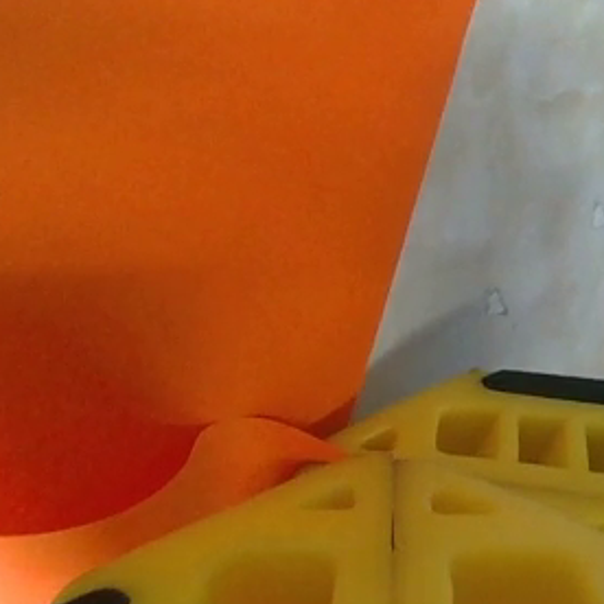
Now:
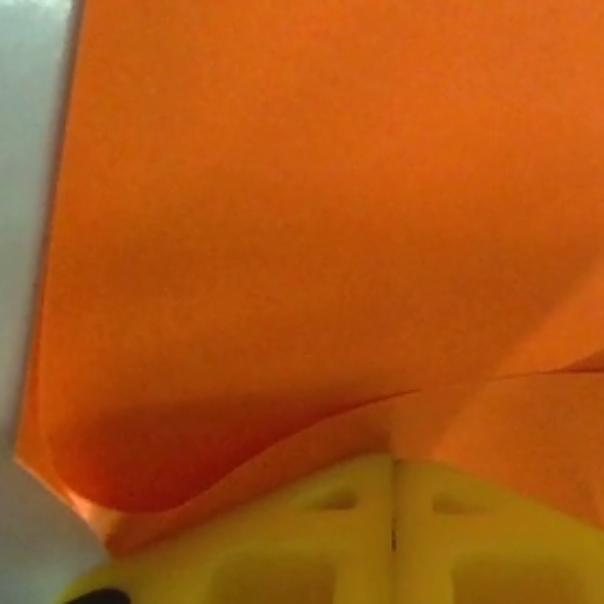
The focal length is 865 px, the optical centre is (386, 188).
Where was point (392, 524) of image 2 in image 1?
on the gripper
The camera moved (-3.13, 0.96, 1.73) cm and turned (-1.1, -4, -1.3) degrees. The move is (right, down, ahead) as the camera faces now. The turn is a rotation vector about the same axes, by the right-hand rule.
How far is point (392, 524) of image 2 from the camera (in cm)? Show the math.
Same point in image 1: it moves with the camera, so can't triangulate
Depth by eye ≈ 7.5 cm
